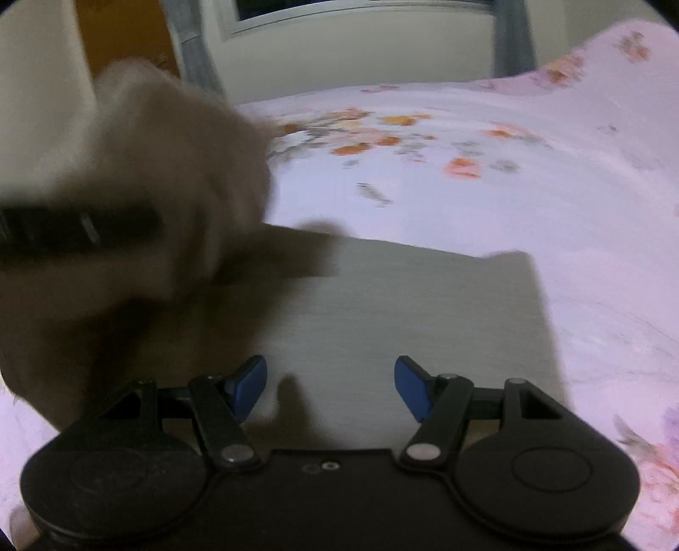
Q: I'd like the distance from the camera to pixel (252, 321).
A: The camera is 222 mm from pixel (252, 321).
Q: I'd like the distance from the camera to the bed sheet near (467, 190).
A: The camera is 326 mm from the bed sheet near (467, 190).
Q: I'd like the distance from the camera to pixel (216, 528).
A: The camera is 36 mm from pixel (216, 528).
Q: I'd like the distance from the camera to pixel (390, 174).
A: The camera is 374 mm from pixel (390, 174).
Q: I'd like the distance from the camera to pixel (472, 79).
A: The camera is 1421 mm from pixel (472, 79).
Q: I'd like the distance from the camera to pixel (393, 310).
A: The camera is 211 mm from pixel (393, 310).
